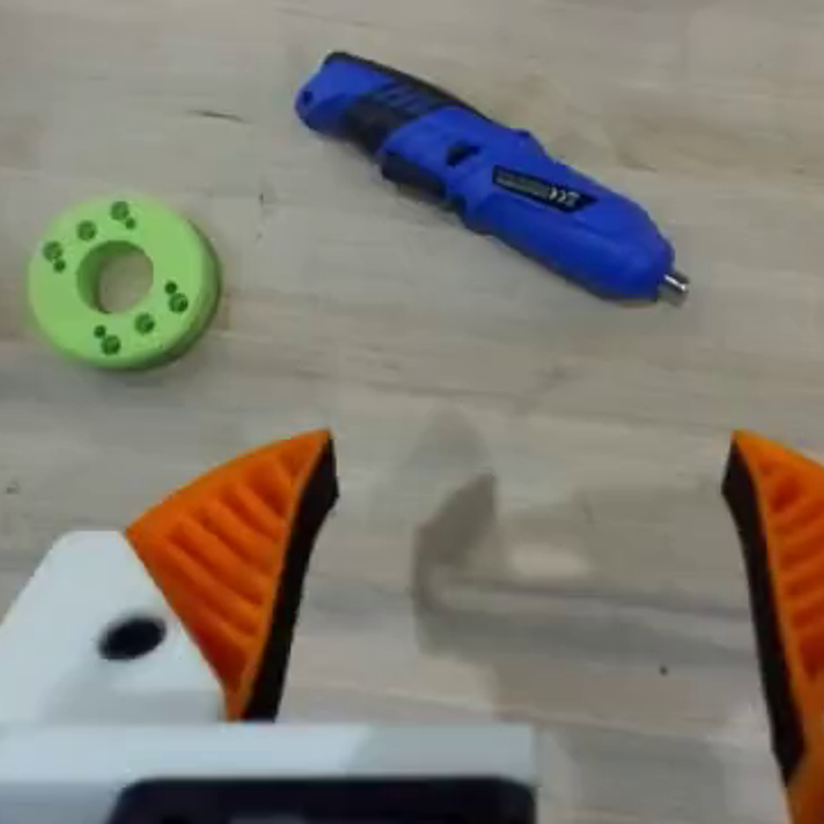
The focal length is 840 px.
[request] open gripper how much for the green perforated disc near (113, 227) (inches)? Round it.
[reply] It measures about 4 inches.
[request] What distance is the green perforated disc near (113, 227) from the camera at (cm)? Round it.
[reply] It's roughly 42 centimetres from the lens.
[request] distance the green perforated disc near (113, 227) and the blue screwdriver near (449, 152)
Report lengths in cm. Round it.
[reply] Roughly 17 centimetres in a straight line.
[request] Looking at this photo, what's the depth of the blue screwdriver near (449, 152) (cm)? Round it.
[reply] I'd say 41 centimetres.
